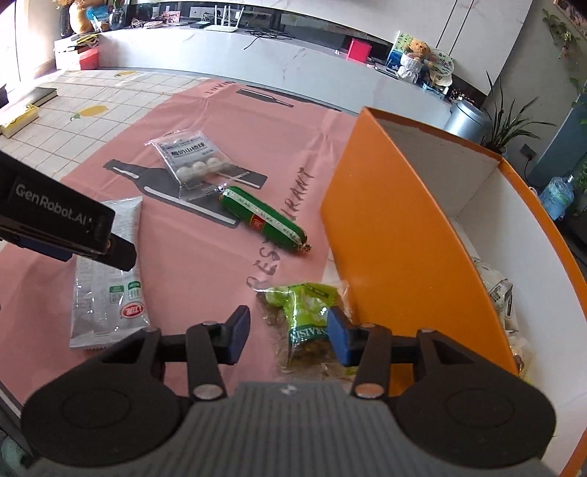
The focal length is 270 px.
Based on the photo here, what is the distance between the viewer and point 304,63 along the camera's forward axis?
4.311 ft

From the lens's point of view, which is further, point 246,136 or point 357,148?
point 246,136

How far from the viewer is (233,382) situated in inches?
6.17

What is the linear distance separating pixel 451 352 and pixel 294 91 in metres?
1.69

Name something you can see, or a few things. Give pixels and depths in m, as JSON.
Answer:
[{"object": "green sausage", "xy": [267, 218], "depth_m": 0.221}, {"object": "silver pouch", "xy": [106, 289], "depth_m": 0.163}, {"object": "orange box", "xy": [396, 235], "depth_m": 0.153}, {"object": "green raisin packet", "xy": [308, 315], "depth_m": 0.165}]

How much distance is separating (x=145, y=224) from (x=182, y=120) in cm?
18.7

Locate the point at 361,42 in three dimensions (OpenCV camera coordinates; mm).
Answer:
(433, -1237, 1283)

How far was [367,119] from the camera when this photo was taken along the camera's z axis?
0.585ft

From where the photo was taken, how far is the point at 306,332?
0.510 feet

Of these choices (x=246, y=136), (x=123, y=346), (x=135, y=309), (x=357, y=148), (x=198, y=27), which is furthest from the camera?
(x=198, y=27)

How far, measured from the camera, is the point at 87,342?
14.1cm

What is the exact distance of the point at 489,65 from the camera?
44.95 inches

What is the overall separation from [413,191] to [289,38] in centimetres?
175.3

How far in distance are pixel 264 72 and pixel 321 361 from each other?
166.2 centimetres

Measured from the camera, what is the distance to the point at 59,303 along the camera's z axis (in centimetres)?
15.0

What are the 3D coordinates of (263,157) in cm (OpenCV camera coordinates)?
(-3.0, -10.3, 30.4)

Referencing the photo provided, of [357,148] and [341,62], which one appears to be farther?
[341,62]

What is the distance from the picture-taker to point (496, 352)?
3.23 inches
